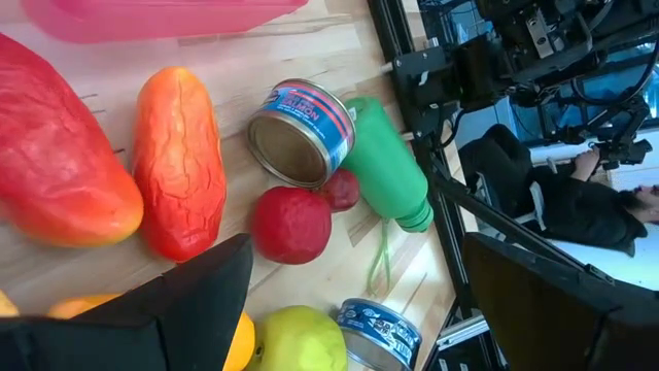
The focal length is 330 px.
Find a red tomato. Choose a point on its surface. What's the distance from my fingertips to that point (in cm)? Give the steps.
Where the fingertips would meet: pixel (362, 247), depth ≈ 11.0 cm
Red tomato: pixel (291, 224), depth ≈ 25.2 cm
Forward = object depth - fingertip depth = 25.2 - 11.0 = 14.2 cm
Right of the fingertips ≈ -4.0 cm
Down from the fingertips ≈ 0.7 cm
Straight-line distance = √(forward² + right² + down²) = √(14.2² + (-4.0)² + 0.7²) = 14.8 cm
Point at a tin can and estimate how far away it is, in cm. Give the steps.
Position in the image: (299, 130)
Opposite edges: (263, 105), (341, 163)
Size in pixels = √((341 - 263)² + (163 - 105)²) = 97 px
Actual size ≈ 7.6 cm
Distance from the camera = focal length × actual size / size in pixels = 330 × 7.6 / 97 = 25.9 cm
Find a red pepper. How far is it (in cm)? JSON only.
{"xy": [57, 169], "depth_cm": 14.7}
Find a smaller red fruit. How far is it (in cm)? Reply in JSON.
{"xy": [340, 190], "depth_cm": 32.2}
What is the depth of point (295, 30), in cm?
35.6
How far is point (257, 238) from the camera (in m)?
0.263
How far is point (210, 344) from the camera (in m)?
0.077
